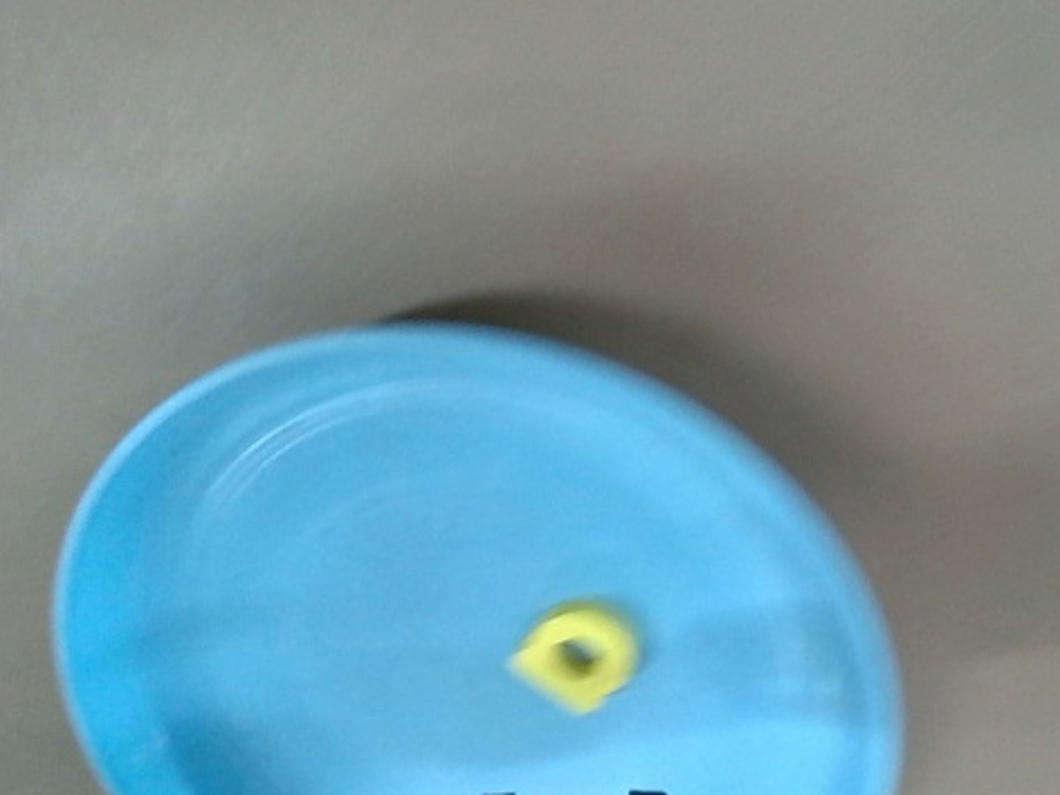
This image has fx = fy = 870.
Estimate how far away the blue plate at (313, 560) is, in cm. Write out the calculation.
Real size ~ 18.6 cm
Opposite edges: (57, 644), (878, 615)
Size in pixels = sqrt((878 - 57)**2 + (644 - 615)**2) = 822 px
Distance from the camera = focal length * real size / size in pixels = 870 * 18.6 / 822 = 19.7 cm
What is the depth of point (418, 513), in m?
0.200
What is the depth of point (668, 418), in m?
0.173
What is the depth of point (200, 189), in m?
0.179
